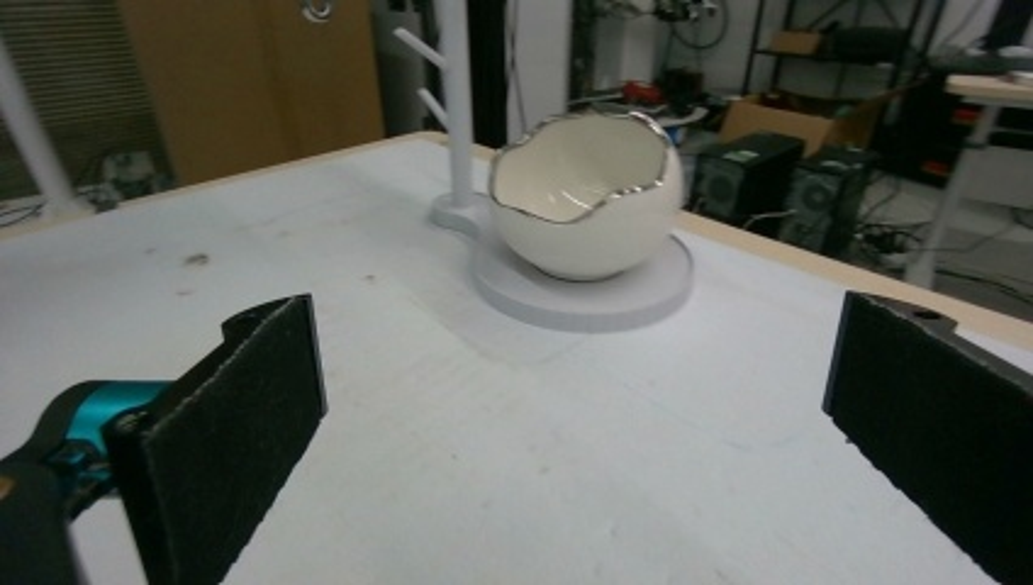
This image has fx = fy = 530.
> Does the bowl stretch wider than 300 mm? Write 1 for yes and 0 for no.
0
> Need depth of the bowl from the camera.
419 mm.
